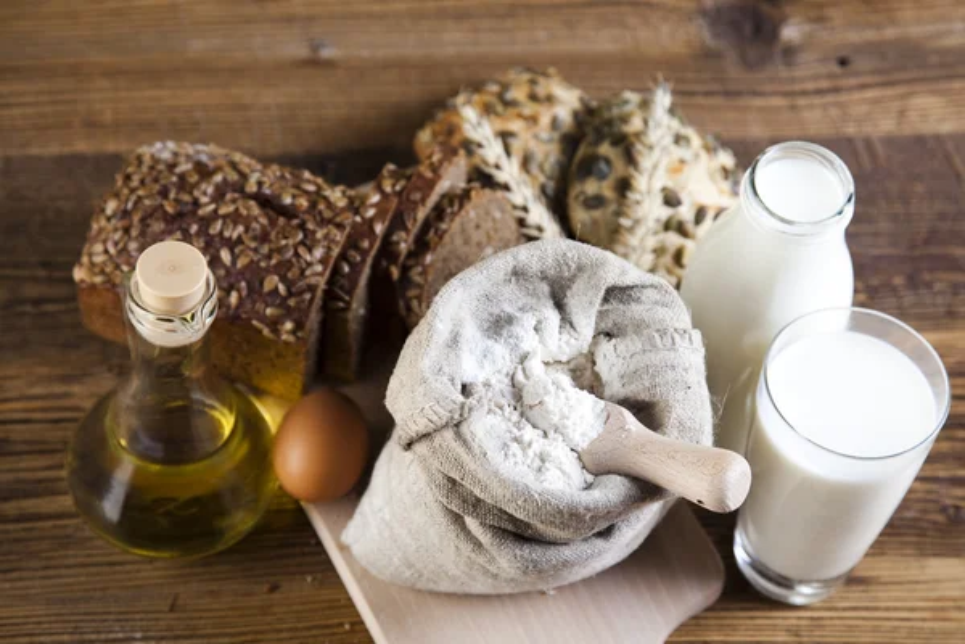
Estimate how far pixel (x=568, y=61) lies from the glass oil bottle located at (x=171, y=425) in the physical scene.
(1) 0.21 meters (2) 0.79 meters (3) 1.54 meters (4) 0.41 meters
4
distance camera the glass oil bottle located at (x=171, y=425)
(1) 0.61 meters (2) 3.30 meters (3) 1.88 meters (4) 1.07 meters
4
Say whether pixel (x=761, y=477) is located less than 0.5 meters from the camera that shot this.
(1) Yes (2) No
2
